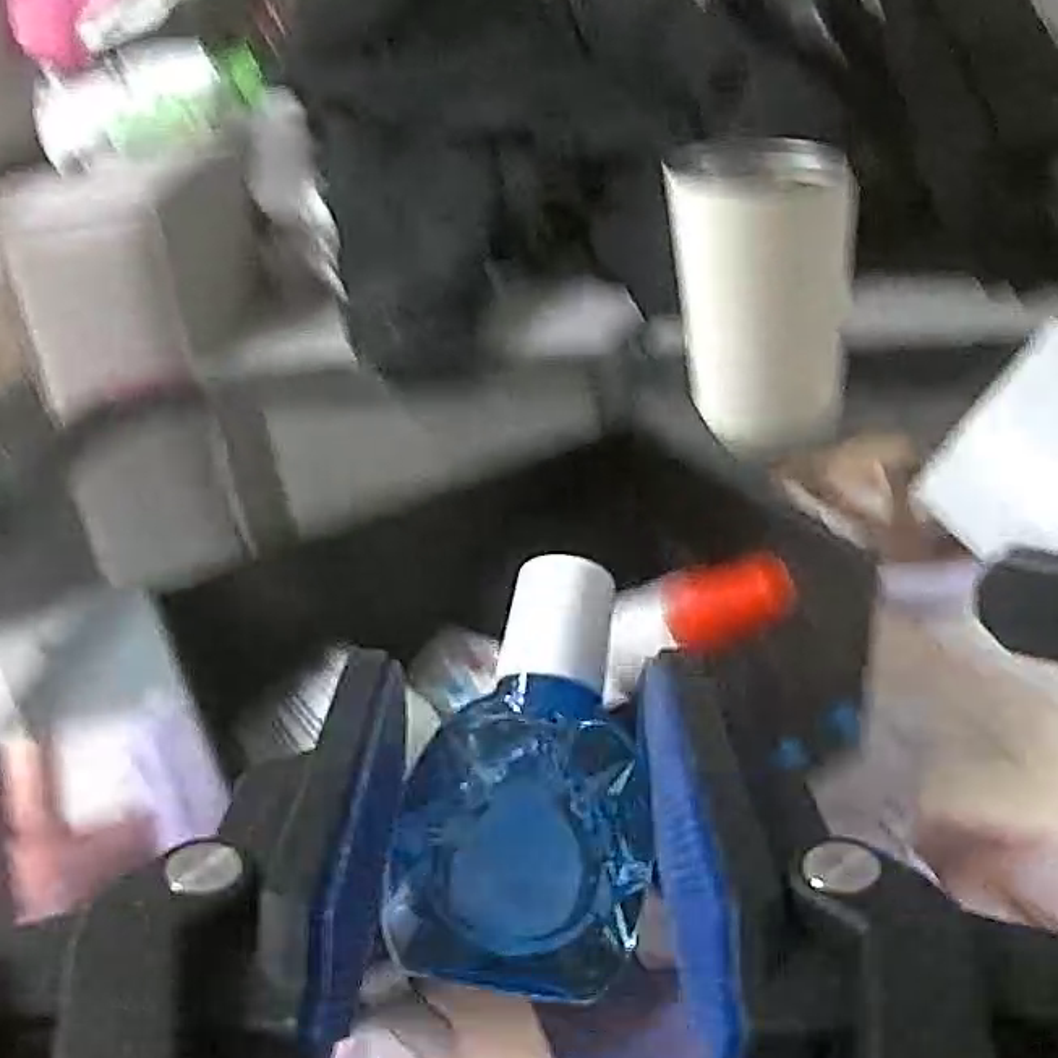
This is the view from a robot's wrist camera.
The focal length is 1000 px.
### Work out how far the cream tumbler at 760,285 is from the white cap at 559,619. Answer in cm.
33

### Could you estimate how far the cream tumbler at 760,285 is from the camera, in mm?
432

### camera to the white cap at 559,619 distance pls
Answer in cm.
12

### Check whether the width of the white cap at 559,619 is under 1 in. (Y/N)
Y

